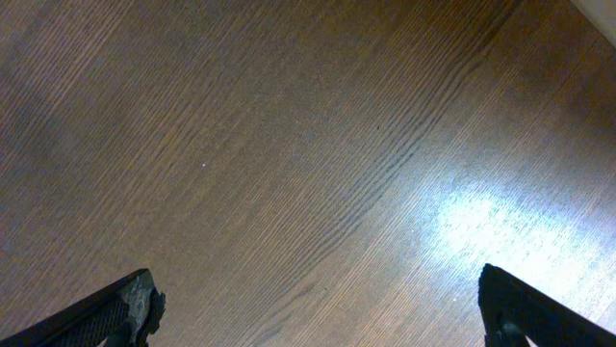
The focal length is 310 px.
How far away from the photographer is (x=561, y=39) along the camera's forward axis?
11.99 inches

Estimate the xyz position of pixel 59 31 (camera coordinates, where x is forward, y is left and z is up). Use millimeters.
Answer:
(255, 203, 116)

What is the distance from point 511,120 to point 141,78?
0.348 m

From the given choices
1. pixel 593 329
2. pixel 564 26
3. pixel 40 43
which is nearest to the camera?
pixel 593 329

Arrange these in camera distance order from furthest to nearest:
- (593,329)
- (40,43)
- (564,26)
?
1. (564,26)
2. (40,43)
3. (593,329)

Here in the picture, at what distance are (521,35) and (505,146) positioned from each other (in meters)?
0.108

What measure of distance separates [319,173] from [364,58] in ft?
0.369

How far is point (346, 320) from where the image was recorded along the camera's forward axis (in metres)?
0.304

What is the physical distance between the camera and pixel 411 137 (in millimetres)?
296

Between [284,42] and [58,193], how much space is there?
23.4 cm

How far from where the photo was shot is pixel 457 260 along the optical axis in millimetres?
312

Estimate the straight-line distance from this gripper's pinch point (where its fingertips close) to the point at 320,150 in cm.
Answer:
20.0

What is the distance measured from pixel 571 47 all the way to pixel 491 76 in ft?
0.293

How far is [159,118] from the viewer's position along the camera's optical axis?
0.269m

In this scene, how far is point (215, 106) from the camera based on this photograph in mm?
274

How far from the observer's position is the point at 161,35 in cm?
26.4

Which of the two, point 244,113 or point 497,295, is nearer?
point 497,295

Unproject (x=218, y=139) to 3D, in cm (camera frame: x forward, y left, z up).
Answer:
(27.6, 7.6, 2.9)

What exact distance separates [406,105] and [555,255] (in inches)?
8.97

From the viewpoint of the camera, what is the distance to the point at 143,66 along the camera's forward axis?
26.4 cm

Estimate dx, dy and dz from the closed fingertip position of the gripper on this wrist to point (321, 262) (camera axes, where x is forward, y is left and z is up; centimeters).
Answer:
(20.2, -1.6, -5.1)

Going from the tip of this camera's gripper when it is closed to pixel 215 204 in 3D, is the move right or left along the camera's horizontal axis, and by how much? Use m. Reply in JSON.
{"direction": "left", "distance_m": 0.081}

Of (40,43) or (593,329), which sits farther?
(40,43)

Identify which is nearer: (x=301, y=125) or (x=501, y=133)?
(x=301, y=125)

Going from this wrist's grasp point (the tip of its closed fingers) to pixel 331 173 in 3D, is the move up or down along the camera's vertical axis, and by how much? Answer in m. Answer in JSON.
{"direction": "up", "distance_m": 0.034}

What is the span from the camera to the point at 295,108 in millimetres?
281

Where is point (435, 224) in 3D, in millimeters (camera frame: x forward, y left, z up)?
(306, -128, -51)
